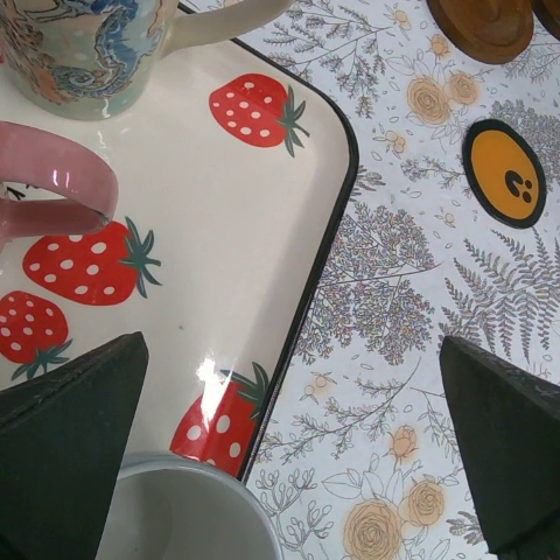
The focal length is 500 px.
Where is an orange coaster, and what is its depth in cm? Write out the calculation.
Location: (504, 169)
Endpoints: (475, 124), (534, 223)
Size in pixels = sqrt((534 - 475)^2 + (223 - 124)^2) = 115 px
Real size: about 9.2 cm
Depth = focal length * real size / size in pixels = 500 * 9.2 / 115 = 40.0 cm
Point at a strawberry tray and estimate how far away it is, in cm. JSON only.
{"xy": [229, 204], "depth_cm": 29.3}
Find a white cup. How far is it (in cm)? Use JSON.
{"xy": [184, 516], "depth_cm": 21.6}
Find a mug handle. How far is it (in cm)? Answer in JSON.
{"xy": [26, 156], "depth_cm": 15.2}
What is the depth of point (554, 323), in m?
0.385
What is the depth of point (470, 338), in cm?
34.9
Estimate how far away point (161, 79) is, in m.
0.292
